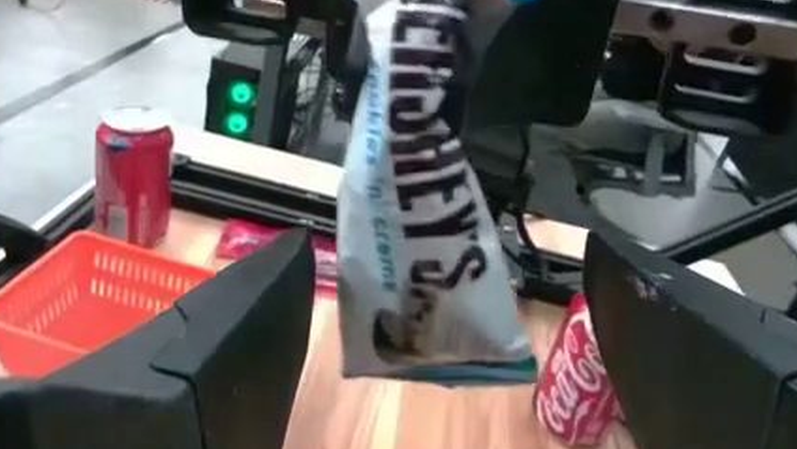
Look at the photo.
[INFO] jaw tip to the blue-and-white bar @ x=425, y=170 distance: 22 mm
